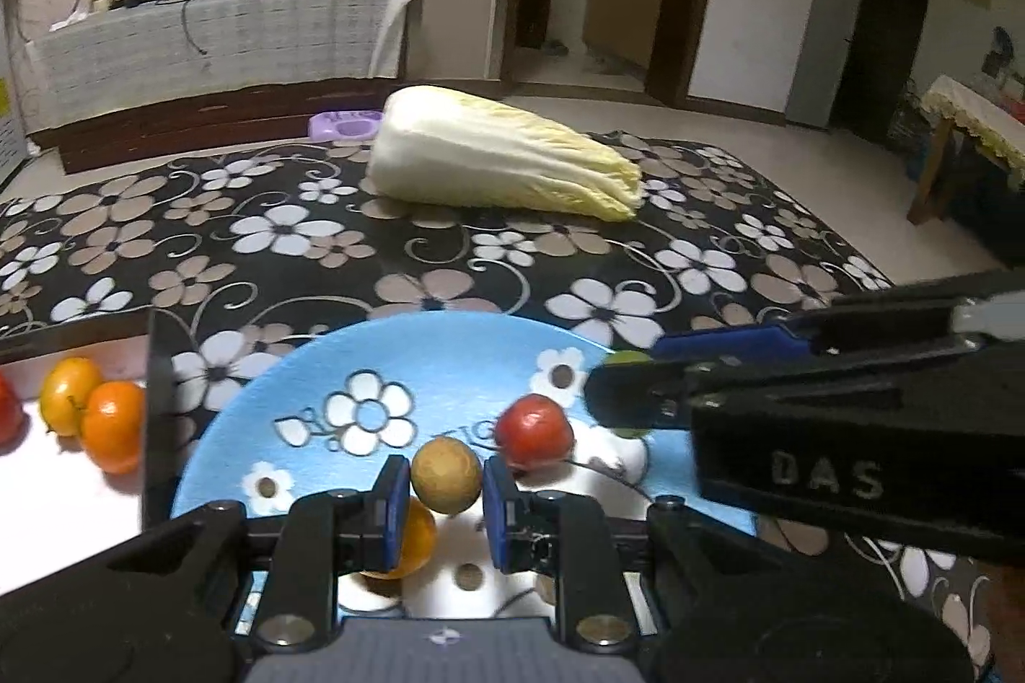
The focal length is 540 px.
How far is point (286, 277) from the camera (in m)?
0.32
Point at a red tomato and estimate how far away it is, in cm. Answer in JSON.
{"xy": [533, 433], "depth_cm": 20.2}
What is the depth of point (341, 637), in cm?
5.9
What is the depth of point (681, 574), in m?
0.07
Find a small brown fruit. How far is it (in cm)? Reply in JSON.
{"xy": [446, 474], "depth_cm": 14.3}
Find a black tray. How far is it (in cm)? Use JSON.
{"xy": [156, 411], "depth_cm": 19.4}
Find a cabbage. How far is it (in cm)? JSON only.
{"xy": [499, 162], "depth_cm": 35.3}
